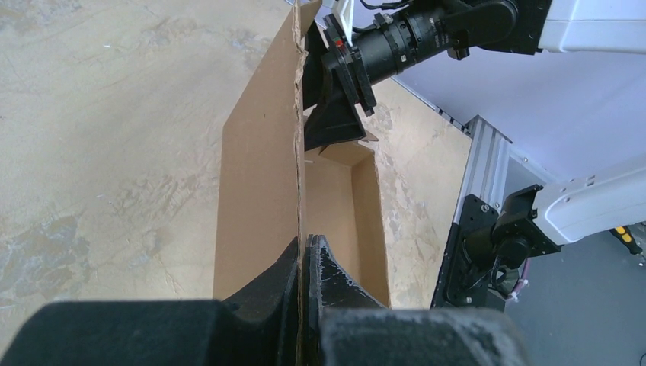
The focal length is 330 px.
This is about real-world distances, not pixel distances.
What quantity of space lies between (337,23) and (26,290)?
379 mm

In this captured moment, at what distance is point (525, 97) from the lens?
60.9cm

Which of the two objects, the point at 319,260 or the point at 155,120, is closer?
the point at 319,260

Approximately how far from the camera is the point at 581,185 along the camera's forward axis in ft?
1.209

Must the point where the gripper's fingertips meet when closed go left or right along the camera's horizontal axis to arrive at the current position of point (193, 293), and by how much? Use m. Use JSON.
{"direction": "left", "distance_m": 0.138}

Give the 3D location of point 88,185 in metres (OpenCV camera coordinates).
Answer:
(-0.261, 0.000, 0.352)

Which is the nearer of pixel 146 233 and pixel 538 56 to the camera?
pixel 146 233

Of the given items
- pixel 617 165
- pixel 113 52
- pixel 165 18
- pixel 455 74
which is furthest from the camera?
pixel 455 74

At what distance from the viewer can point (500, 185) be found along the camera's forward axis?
0.625m

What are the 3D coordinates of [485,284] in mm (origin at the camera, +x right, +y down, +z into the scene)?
(246, 153, 507)

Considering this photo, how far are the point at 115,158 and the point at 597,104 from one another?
2.459 feet

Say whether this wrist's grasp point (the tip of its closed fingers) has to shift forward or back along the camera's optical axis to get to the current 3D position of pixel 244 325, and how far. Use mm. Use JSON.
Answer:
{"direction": "back", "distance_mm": 107}

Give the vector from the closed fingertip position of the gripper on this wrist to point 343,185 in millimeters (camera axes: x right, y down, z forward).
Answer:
(31, -25, 332)

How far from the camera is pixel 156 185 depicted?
0.381m

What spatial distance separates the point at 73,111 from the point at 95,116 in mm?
22

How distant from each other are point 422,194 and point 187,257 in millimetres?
368

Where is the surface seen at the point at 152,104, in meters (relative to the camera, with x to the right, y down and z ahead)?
(-0.225, -0.105, 0.416)

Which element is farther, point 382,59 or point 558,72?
point 558,72

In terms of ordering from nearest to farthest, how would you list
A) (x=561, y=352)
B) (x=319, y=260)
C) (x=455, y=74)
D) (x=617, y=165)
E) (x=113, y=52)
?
(x=319, y=260)
(x=617, y=165)
(x=113, y=52)
(x=561, y=352)
(x=455, y=74)

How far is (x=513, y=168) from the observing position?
0.665 m

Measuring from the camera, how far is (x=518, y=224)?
412 millimetres

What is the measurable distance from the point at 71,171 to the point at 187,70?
19.7cm

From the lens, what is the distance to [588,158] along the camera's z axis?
65.3 centimetres

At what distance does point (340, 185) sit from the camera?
1.569 feet

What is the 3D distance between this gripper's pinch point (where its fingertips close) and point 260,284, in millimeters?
61

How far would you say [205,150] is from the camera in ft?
1.379

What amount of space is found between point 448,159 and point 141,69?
51.2cm
